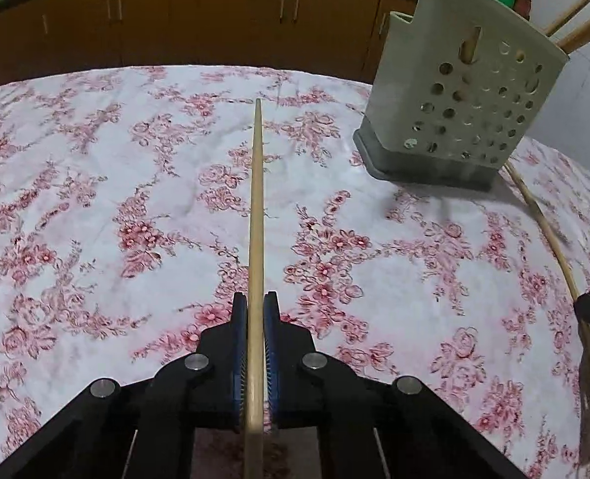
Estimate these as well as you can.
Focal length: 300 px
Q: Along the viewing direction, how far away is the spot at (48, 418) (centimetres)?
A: 7.9 centimetres or so.
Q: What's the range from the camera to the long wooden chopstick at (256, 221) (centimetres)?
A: Estimated at 15.0 centimetres.
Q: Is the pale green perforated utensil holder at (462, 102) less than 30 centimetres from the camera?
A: Yes.
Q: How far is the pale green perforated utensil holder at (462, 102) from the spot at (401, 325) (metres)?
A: It's about 0.141 metres.
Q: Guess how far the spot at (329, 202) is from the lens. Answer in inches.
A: The depth is 7.2 inches.
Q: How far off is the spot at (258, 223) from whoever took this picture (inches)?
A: Looks like 5.9 inches.
